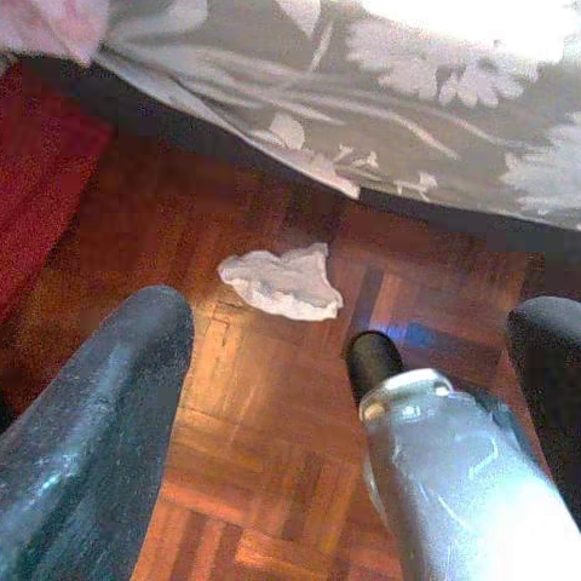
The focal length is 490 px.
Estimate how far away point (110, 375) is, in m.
0.066
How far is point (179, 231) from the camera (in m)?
0.679
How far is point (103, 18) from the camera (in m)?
0.267
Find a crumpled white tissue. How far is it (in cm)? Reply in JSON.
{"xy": [283, 281], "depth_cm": 65.3}
